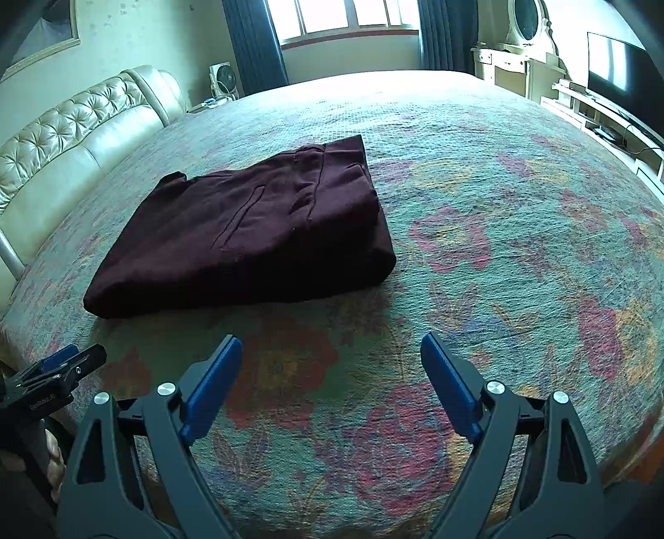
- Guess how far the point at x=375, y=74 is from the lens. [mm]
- The camera is 854 mm from the point at x=375, y=74.
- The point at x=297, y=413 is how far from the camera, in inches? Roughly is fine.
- It's about 5 in away.
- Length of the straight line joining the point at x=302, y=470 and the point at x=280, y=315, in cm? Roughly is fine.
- Around 10 cm.
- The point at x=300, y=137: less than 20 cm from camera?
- no
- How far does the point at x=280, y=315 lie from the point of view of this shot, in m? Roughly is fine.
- 0.16 m, roughly.
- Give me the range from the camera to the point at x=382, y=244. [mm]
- Looks like 151 mm.
